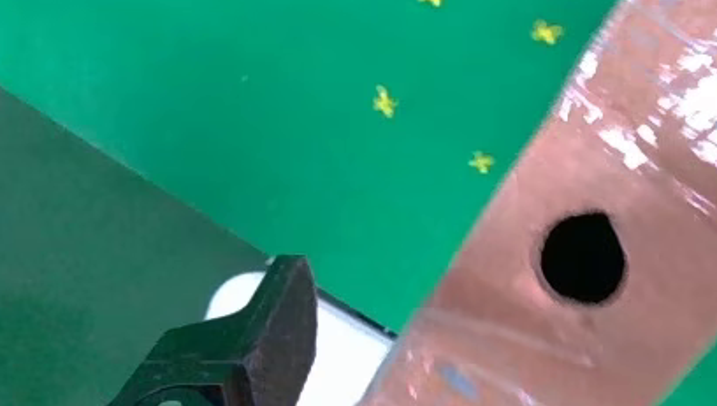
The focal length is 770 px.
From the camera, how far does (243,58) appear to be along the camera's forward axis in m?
0.453

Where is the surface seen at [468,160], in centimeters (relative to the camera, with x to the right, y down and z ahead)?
(5.9, -2.2, 40.6)

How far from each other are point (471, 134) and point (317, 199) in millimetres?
109

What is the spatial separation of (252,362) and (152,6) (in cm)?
38.9

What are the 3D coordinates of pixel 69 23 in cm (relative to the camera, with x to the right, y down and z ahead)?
(-16.8, -10.7, 50.3)

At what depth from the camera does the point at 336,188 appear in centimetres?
45.3

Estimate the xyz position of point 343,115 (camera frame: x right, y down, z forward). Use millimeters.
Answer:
(-6, -48, 434)

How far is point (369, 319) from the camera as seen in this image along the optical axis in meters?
0.481

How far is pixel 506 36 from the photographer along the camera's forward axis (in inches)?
14.70

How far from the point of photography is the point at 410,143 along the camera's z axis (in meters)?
0.420

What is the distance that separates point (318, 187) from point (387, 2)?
0.381ft

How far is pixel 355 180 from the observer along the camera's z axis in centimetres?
44.4

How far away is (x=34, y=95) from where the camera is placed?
538mm

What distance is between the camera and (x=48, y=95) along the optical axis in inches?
20.99

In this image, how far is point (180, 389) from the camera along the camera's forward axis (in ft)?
0.367
